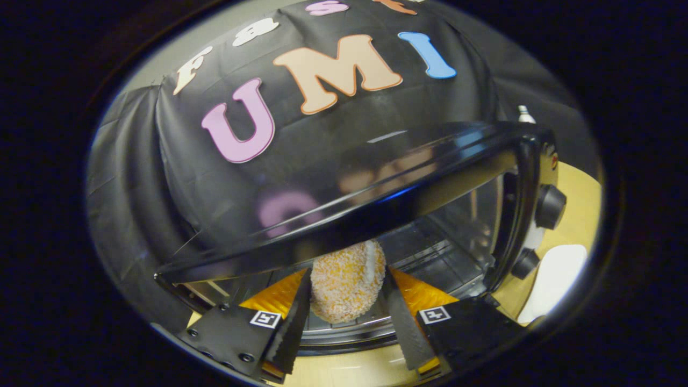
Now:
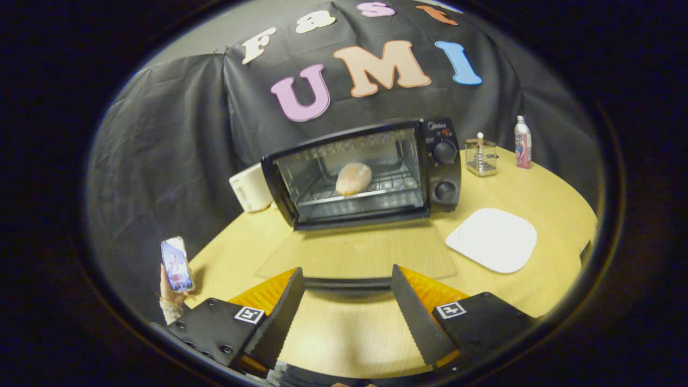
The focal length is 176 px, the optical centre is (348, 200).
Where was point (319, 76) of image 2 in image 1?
[256, 95]
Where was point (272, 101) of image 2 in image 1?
[206, 140]
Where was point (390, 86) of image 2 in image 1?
[353, 92]
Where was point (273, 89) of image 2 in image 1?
[204, 123]
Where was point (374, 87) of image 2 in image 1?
[332, 97]
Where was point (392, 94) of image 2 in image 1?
[357, 104]
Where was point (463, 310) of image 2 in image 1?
on the gripper
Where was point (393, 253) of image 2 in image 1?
out of view
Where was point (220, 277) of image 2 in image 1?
out of view
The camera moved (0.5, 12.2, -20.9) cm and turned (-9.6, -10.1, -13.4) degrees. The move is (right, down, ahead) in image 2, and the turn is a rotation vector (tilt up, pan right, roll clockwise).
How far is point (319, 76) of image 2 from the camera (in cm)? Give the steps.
In image 1: (256, 95)
Lens distortion: too large to triangulate
Estimated depth ≈ 61.8 cm
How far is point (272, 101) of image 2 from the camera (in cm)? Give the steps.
In image 1: (206, 140)
Lens distortion: too large to triangulate
Estimated depth ≈ 73.0 cm
